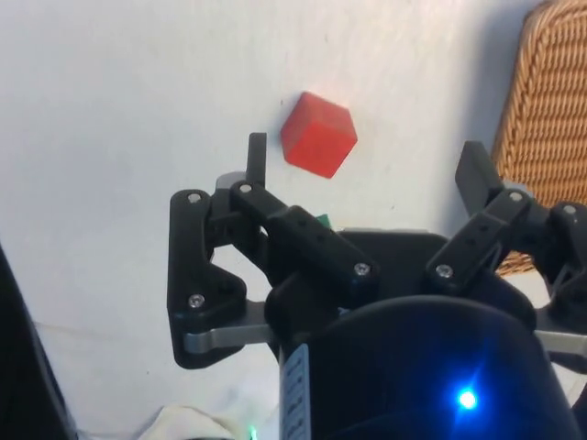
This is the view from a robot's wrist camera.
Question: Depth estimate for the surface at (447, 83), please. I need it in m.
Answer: 0.512 metres, roughly.

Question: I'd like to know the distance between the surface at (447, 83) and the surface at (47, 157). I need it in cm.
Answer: Just about 37.8 centimetres.

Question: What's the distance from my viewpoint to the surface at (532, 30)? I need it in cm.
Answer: The camera is 41.8 centimetres from the surface at (532, 30).

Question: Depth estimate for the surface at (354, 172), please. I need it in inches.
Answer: Estimated at 22.5 inches.

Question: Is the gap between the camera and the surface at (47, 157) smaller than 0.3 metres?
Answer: No.

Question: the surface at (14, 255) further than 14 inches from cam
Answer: Yes.

